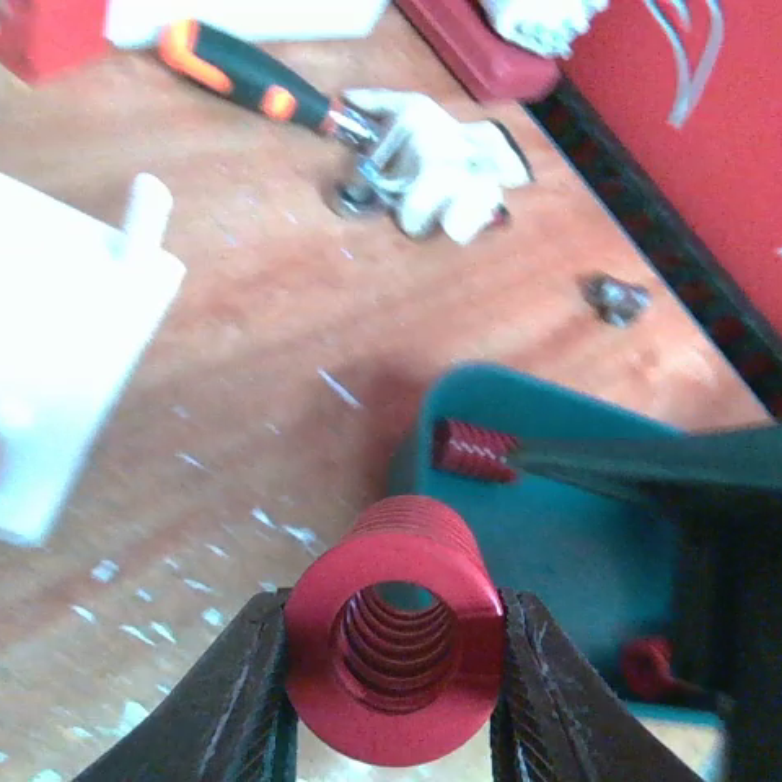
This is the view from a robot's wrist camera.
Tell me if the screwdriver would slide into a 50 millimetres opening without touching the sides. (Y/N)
Y
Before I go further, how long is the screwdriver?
154 millimetres
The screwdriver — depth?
404 millimetres
